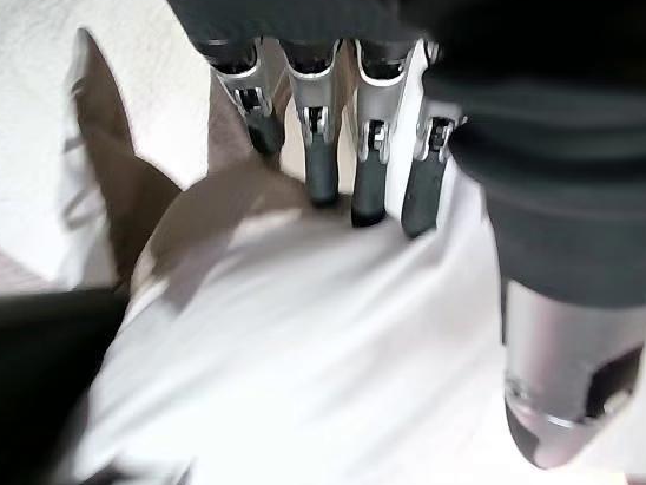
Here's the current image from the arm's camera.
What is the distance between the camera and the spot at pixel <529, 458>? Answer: 0.122m.
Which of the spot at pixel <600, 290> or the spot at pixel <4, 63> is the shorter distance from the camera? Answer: The spot at pixel <600, 290>.
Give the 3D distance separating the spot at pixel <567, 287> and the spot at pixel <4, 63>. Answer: 0.891m.
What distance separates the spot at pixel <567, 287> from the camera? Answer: 0.077m.
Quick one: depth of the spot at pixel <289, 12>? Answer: 0.078m.
